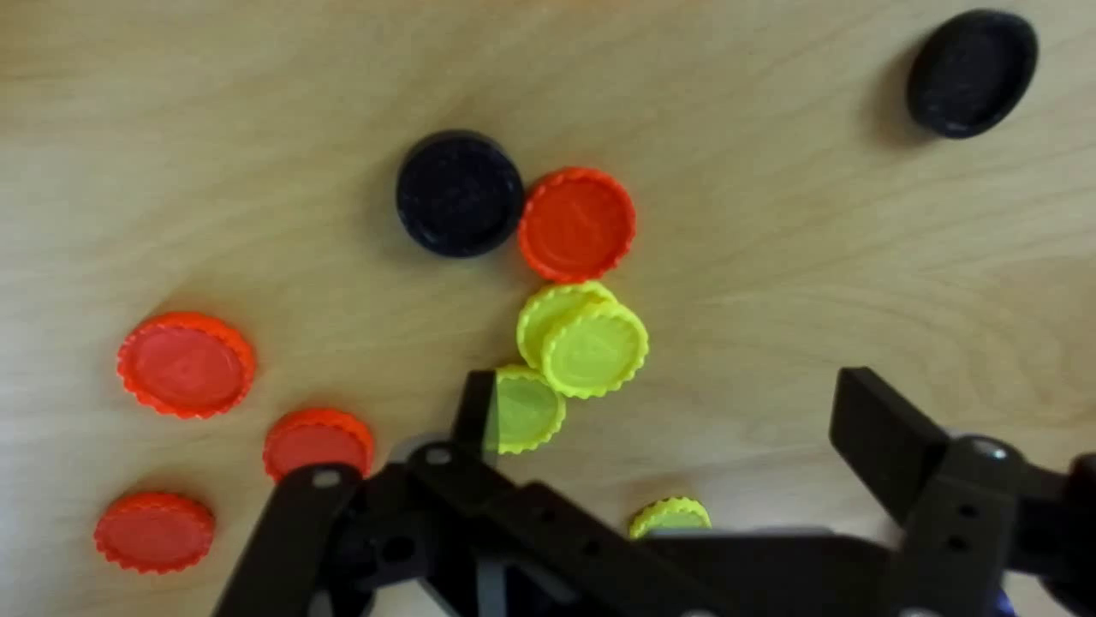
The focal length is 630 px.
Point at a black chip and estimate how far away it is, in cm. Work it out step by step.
Pixel: (458, 187)
Edges: (396, 193), (523, 193)
Apparent size = 523 - 396 = 127 px
True size: about 3.1 cm
Depth = focal length * true size / apparent size = 630 * 3.1 / 127 = 15.4 cm
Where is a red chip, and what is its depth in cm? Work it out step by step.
Pixel: (318, 435)
Edges: (265, 446), (372, 440)
Apparent size = sqrt((372 - 265)^2 + (446 - 440)^2) = 107 px
True size: about 3.1 cm
Depth = focal length * true size / apparent size = 630 * 3.1 / 107 = 18.3 cm
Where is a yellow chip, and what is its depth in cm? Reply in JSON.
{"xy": [531, 404], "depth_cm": 20.0}
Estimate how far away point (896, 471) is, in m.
0.131
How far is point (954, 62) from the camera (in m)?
0.163
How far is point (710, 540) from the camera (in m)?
0.094
